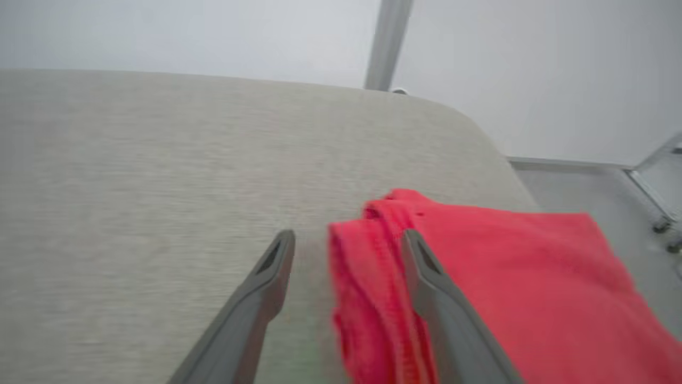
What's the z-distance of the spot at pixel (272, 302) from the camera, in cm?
8.4 cm.
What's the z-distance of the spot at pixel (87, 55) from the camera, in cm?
38.5 cm.
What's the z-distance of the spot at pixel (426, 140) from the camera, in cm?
28.9 cm.
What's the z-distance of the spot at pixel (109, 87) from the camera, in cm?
27.0 cm.
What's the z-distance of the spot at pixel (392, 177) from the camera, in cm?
23.6 cm.
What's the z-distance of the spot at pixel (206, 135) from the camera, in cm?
23.3 cm.
